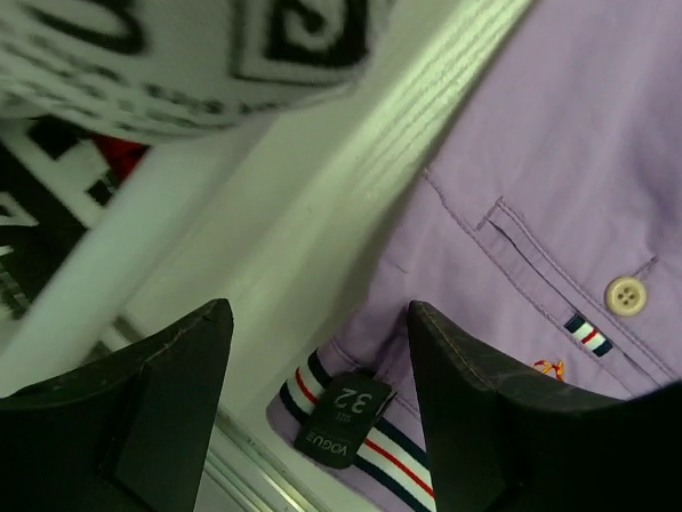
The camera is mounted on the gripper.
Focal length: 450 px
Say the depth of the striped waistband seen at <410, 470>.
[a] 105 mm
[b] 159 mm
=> b
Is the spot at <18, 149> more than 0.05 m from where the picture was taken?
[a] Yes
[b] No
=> a
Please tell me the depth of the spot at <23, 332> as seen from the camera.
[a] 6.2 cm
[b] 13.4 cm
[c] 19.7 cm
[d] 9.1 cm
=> d
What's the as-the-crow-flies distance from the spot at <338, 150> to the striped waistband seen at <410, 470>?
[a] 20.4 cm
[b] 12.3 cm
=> b
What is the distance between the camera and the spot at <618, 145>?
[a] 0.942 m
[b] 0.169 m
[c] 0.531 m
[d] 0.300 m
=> b
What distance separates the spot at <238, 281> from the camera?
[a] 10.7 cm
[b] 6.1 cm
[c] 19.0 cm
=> c
